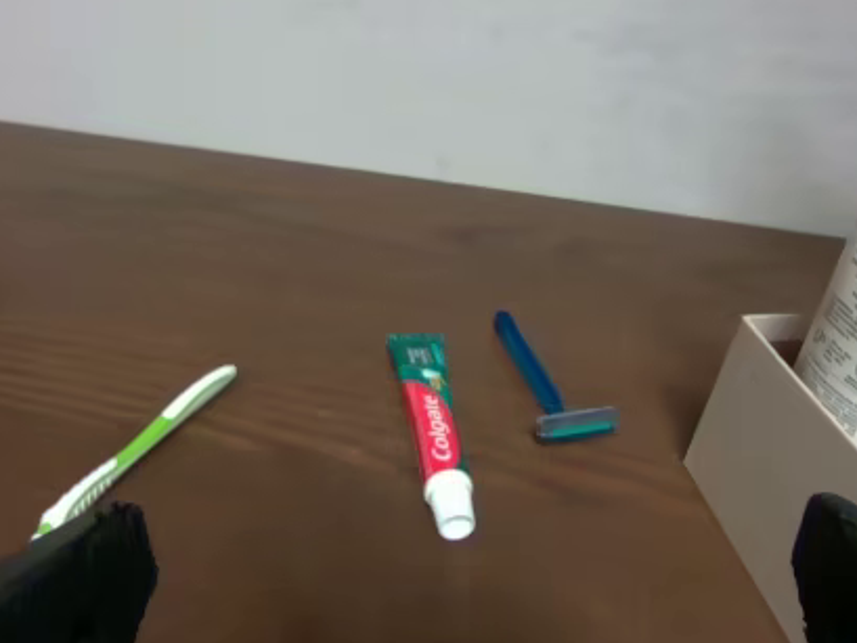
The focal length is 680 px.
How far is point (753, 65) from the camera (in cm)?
54.0
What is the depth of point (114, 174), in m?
0.57
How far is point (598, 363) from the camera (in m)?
0.42
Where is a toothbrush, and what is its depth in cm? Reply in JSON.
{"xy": [208, 386], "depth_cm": 34.9}
